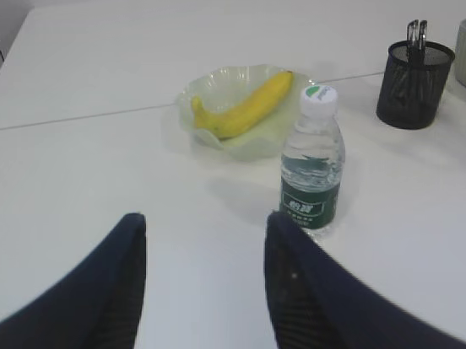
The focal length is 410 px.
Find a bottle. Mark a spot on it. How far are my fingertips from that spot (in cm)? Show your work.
Where the fingertips would meet: pixel (206, 255), depth ≈ 12.0 cm
Bottle: pixel (313, 151), depth ≈ 37.9 cm
Forward = object depth - fingertip depth = 37.9 - 12.0 = 25.9 cm
Right of the fingertips ≈ 10.3 cm
Down from the fingertips ≈ -1.9 cm
Distance = √(forward² + right² + down²) = √(25.9² + 10.3² + (-1.9)²) = 27.9 cm
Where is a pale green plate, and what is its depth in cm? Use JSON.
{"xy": [222, 89], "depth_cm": 66.7}
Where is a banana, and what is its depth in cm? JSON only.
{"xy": [231, 123], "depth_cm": 58.8}
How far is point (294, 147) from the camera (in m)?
0.388
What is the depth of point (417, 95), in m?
0.564
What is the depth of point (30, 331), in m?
0.065
